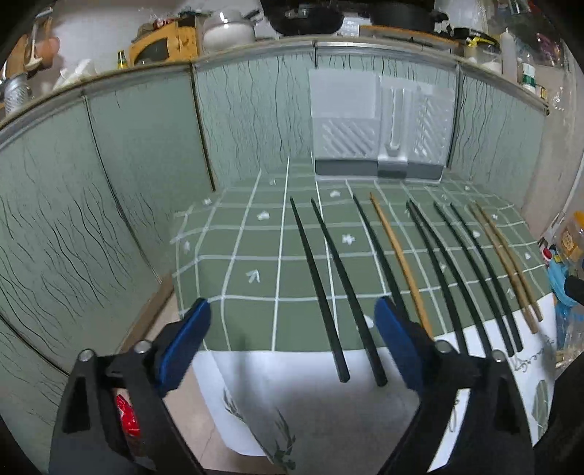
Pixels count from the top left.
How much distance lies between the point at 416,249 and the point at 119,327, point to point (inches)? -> Approximately 29.0 inches.
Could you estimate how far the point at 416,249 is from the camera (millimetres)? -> Close to 222 millimetres.
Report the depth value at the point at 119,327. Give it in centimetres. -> Maybe 48.1 centimetres.
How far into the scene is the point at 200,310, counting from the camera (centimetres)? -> Looks like 10.0 centimetres.
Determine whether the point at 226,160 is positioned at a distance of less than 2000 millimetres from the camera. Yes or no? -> Yes
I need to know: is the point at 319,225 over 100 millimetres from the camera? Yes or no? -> Yes
